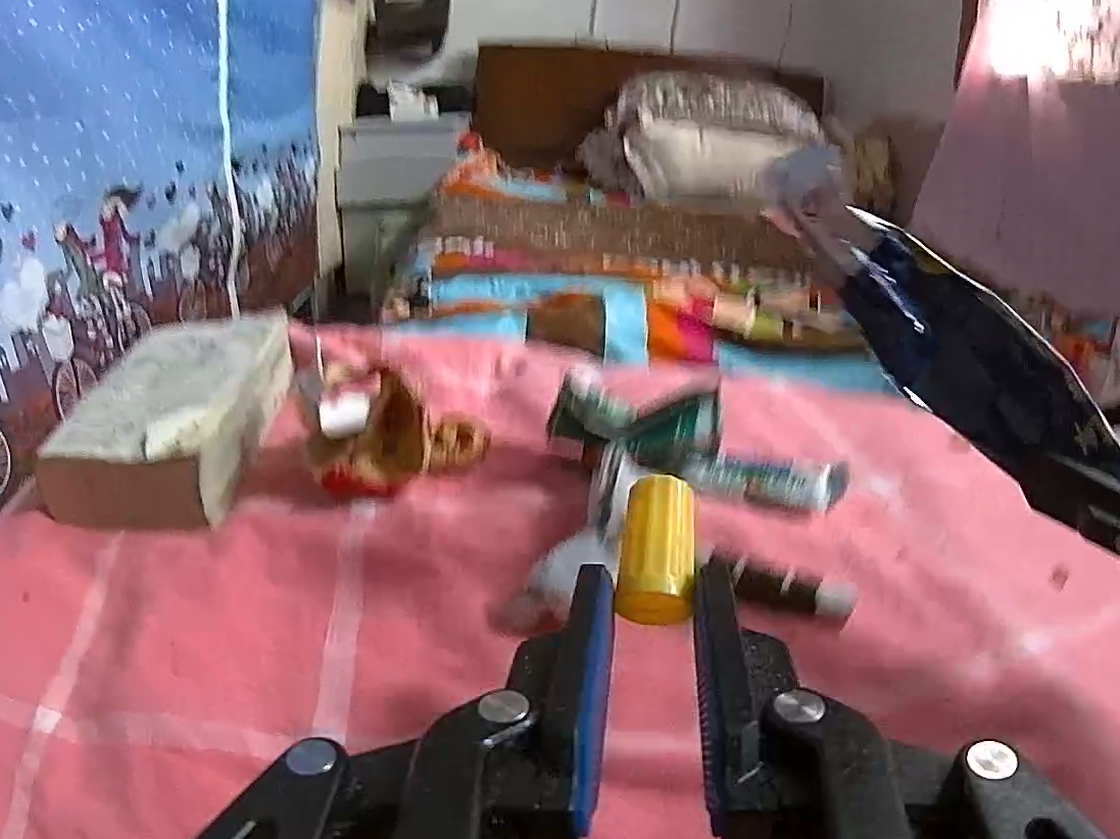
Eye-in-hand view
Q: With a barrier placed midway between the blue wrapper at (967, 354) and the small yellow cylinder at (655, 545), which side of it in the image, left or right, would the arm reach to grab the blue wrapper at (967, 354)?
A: right
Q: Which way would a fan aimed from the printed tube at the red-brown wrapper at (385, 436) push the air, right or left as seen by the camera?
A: left
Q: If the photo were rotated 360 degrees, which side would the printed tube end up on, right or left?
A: right
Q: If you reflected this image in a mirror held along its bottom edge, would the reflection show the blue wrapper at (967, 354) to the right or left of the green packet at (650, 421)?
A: right
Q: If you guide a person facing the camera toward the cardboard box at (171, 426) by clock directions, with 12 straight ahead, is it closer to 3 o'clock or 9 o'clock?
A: 3 o'clock
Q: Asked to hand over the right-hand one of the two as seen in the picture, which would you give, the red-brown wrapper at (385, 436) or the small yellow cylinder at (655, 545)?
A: the small yellow cylinder
